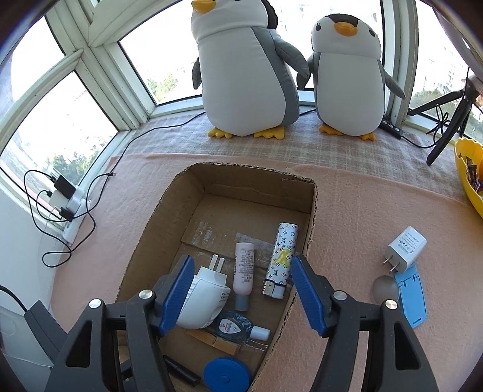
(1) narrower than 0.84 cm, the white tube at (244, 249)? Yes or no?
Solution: No.
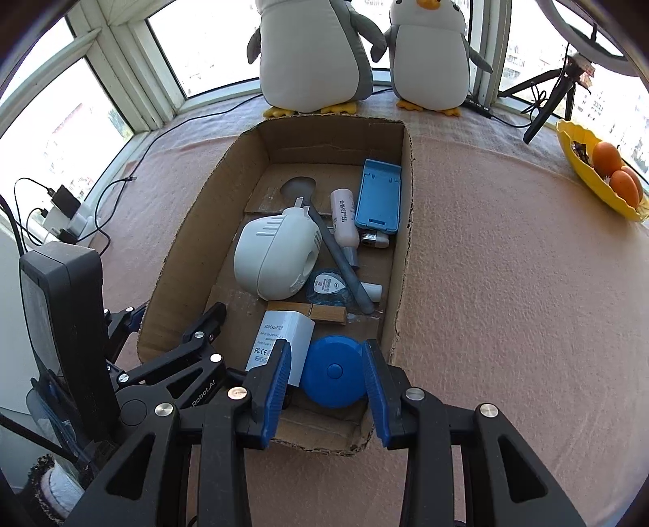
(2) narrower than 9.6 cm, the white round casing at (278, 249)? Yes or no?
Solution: Yes.
